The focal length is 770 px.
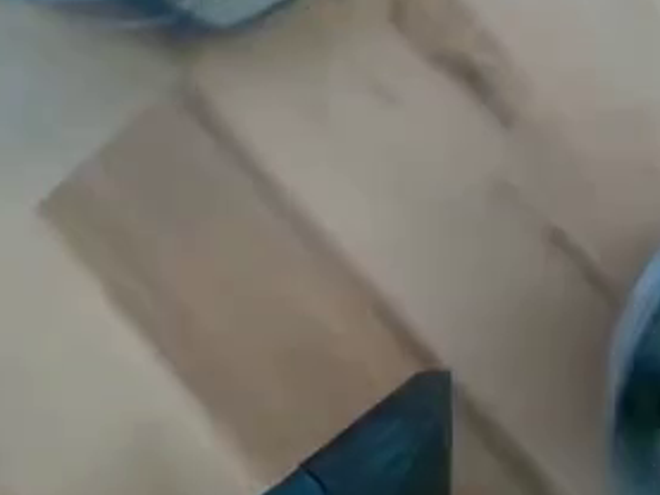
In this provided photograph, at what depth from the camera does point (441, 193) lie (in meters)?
0.141

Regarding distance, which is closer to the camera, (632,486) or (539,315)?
(632,486)

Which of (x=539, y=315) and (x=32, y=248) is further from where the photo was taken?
(x=32, y=248)

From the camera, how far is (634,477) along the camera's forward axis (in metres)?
0.114

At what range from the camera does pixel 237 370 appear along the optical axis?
154 mm

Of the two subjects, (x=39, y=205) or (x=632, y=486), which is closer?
(x=632, y=486)

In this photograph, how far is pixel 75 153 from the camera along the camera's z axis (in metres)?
0.161

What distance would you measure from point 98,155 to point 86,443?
0.185ft

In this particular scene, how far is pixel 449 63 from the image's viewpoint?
14.0 cm

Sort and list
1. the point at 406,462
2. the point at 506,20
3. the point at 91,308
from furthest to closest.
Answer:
the point at 91,308, the point at 506,20, the point at 406,462

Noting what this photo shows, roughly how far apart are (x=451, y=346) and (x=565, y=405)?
0.94 inches

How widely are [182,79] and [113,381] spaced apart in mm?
60

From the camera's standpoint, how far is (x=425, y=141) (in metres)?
0.142

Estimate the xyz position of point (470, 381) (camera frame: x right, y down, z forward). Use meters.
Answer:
(0.026, 0.025, 0.142)

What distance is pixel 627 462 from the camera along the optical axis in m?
0.114

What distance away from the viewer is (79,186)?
16.1 cm

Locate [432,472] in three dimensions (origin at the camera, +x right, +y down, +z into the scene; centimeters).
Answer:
(1.1, 2.5, 8.3)

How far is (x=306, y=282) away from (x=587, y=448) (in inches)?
2.41

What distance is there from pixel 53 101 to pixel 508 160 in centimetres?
8.7

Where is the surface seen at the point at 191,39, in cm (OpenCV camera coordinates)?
(-2.4, -3.9, 15.3)

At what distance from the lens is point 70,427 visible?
0.539 feet

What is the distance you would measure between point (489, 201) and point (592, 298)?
1.02 inches

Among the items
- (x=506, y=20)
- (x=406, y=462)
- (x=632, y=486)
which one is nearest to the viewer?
(x=406, y=462)
